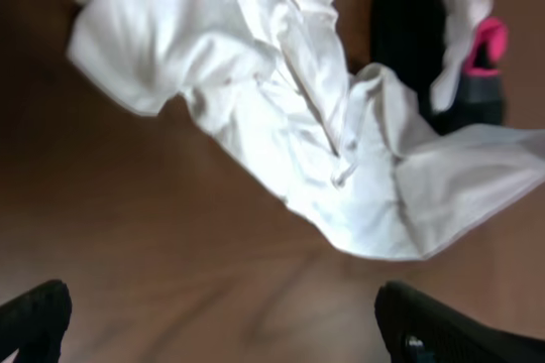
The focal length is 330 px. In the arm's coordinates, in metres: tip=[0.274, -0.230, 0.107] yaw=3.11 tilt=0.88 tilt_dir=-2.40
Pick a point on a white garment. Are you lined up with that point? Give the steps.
White garment: pixel (395, 187)
Spot straight below the gripper: (86, 259)
Offset right in the picture ~ 0.348 m
Offset up in the picture ~ 0.065 m
Picture right, in the arm's axes = (cos(yaw), sin(yaw)) = (cos(3.11), sin(3.11)) = (-1.000, 0.032)
Picture up, in the arm's axes = (-sin(yaw), cos(yaw)) = (-0.032, -1.000)
Move = offset right * picture right + offset up * picture up = 0.348 * (-1.000, 0.032) + 0.065 * (-0.032, -1.000) = (-0.350, -0.054) m
Goal = tip + move = (0.274, -0.230) + (-0.350, -0.054) = (-0.076, -0.284) m
Length of the move = sqrt((-0.350)**2 + (-0.054)**2) = 0.354 m
Lined up (within 0.02 m)? 0.354 >= 0.02, so no
